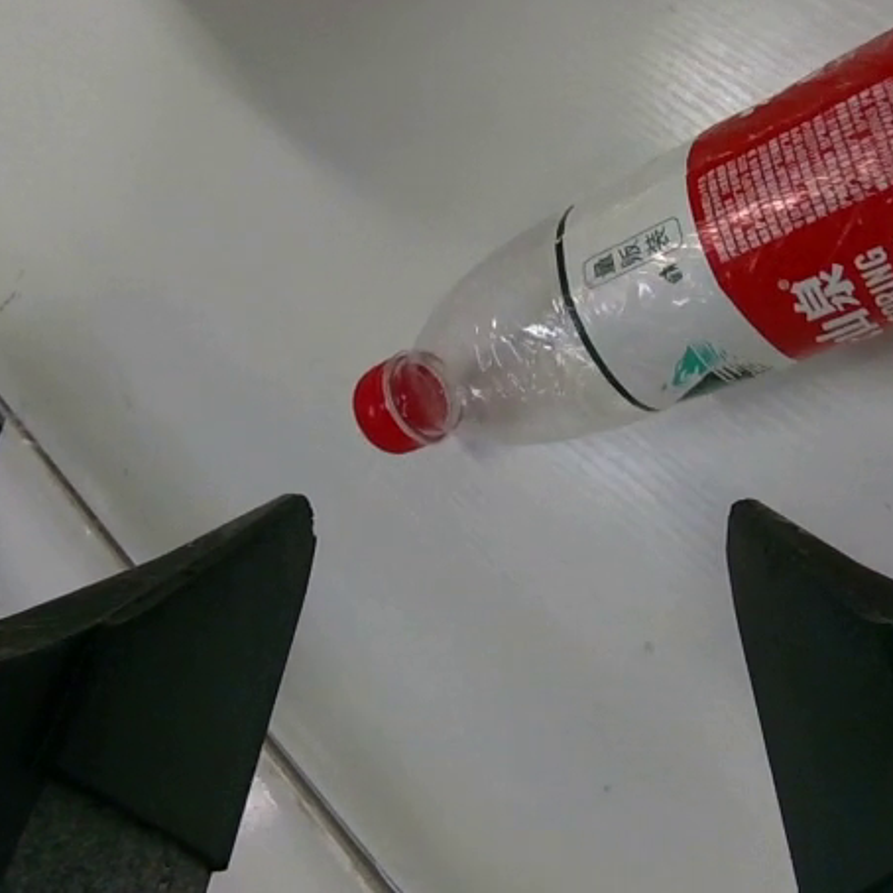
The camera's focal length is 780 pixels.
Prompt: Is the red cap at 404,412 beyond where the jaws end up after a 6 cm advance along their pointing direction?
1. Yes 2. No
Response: 1.

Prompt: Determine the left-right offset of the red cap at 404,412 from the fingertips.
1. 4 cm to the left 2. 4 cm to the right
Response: 1.

